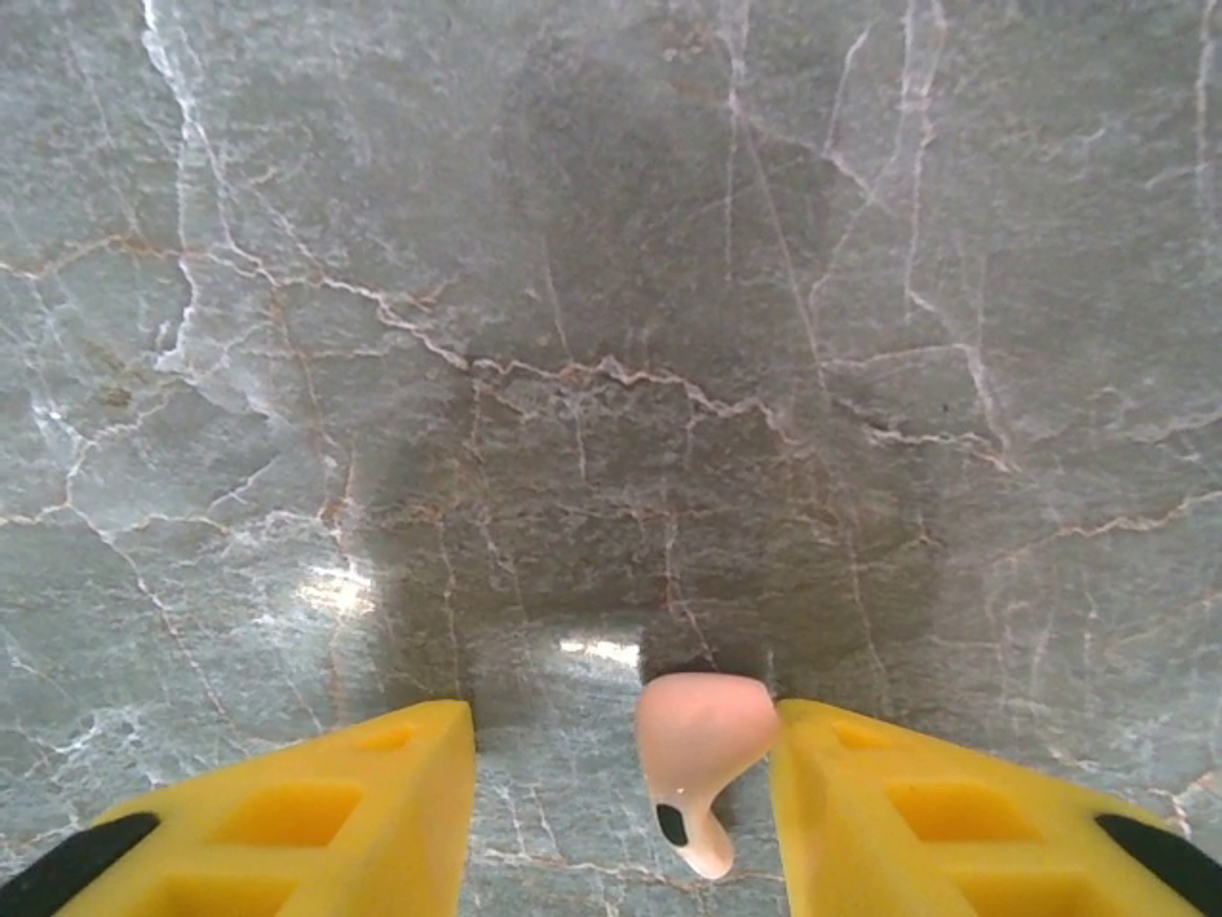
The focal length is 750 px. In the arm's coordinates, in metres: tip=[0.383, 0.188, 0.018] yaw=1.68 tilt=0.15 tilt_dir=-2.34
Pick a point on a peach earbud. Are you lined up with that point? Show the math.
Peach earbud: at (707, 725)
Going straight down, the gripper lands at: (622, 729)
Offset right in the picture ~ 0.010 m
Offset up in the picture ~ 0.007 m
Picture right, in the arm's axes = (cos(yaw), sin(yaw)) = (cos(1.68), sin(1.68)) = (-0.109, 0.994)
Picture up, in the arm's axes = (-sin(yaw), cos(yaw)) = (-0.994, -0.109)
Move = offset right * picture right + offset up * picture up = 0.010 * (-0.109, 0.994) + 0.007 * (-0.994, -0.109) = (-0.008, 0.009) m
Goal = tip + move = (0.383, 0.188) + (-0.008, 0.009) = (0.375, 0.197) m
Distance to move = sqrt((-0.008)**2 + 0.009**2) = 0.012 m
Lined up (within 0.02 m)? 0.012 < 0.02, so yes
